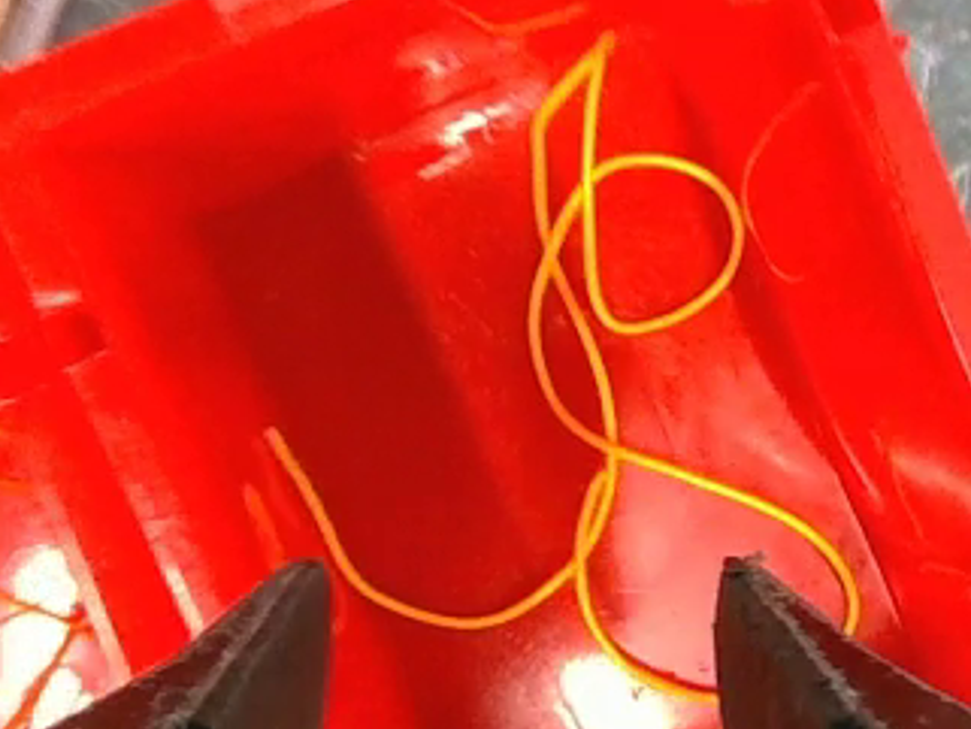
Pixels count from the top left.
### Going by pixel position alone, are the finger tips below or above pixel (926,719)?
above

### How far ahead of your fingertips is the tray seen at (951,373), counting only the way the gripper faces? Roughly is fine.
3 centimetres

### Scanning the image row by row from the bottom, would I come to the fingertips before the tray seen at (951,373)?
yes

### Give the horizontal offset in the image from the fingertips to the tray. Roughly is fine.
right by 6 centimetres

